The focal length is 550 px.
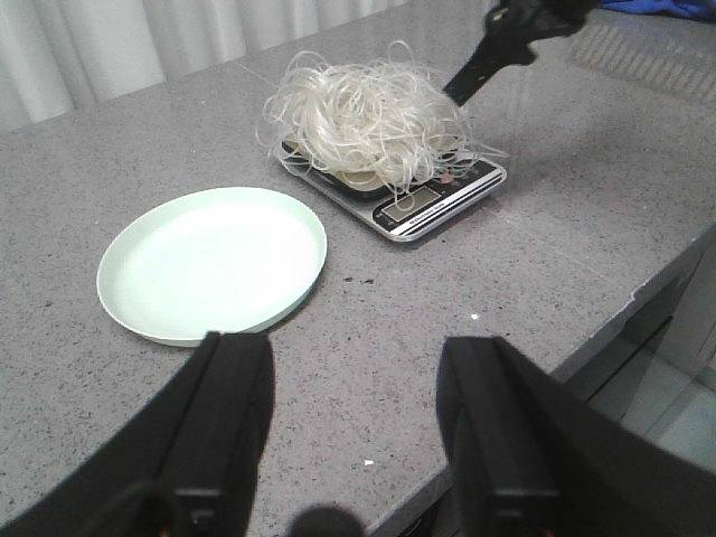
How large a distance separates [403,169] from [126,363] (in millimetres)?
269

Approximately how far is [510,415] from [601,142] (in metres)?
0.569

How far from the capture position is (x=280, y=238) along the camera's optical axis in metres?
0.478

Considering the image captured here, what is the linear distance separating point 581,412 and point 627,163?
0.541 metres

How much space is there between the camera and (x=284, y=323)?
1.352 feet

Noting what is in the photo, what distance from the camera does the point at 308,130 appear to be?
489 millimetres

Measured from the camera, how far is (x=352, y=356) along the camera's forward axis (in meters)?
0.388

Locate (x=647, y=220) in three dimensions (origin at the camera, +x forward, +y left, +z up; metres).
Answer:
(0.487, -0.254, 0.020)

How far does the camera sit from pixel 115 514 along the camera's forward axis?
65mm

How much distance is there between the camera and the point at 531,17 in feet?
1.256

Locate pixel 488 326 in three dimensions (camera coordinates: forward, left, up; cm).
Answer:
(40.5, -9.5, -6.1)

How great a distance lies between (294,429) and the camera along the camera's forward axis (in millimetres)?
348

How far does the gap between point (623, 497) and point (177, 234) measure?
18.56 inches

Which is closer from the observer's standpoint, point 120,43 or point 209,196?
point 209,196

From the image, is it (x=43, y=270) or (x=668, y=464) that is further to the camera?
(x=43, y=270)

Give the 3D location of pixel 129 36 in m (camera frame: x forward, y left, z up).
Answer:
(0.710, 0.295, 0.266)

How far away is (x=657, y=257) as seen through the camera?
45.1cm

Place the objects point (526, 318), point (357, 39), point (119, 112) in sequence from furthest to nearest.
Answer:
point (357, 39) → point (119, 112) → point (526, 318)

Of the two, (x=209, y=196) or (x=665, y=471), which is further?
(x=209, y=196)

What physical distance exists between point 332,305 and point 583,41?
2.008 feet

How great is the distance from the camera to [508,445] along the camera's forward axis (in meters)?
0.084

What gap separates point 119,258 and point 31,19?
1.223 ft

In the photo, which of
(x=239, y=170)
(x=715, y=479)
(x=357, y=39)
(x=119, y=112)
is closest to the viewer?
(x=715, y=479)
